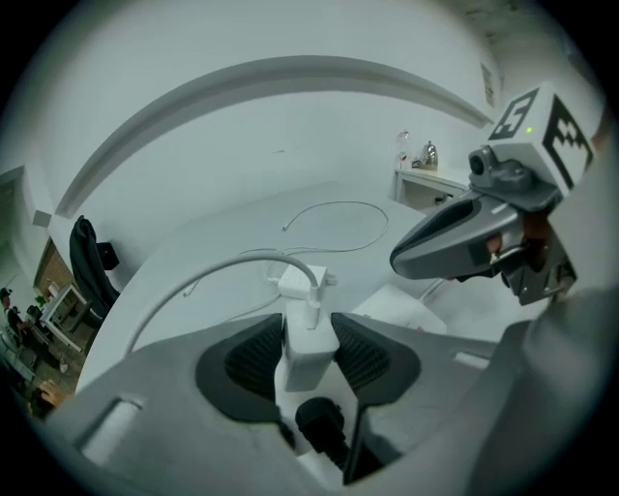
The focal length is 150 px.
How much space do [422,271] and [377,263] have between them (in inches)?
6.33

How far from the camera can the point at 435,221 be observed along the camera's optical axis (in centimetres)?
11.5

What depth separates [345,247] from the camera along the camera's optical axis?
0.996 feet

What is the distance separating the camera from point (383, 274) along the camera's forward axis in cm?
22.5

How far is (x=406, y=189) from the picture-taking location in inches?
40.96

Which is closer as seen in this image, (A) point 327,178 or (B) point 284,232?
(B) point 284,232

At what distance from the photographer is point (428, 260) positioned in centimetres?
8.7

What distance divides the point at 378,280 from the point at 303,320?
16.9cm

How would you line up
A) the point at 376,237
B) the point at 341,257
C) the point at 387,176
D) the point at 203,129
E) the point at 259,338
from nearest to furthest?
the point at 259,338 < the point at 341,257 < the point at 376,237 < the point at 203,129 < the point at 387,176

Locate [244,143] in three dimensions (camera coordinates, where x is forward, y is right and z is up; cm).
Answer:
(72.6, -38.3, 60.5)

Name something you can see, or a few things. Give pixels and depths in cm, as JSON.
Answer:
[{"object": "charger", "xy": [309, 349], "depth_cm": 7.6}]

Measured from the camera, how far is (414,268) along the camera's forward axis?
0.322 feet

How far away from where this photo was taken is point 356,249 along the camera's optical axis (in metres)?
0.292

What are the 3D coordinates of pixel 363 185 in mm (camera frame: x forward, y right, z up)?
(1006, 407, 446)

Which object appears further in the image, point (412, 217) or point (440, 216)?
point (412, 217)

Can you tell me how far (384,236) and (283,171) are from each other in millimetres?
783

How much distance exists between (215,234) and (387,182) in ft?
3.947

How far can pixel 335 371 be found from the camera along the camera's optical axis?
0.130 meters
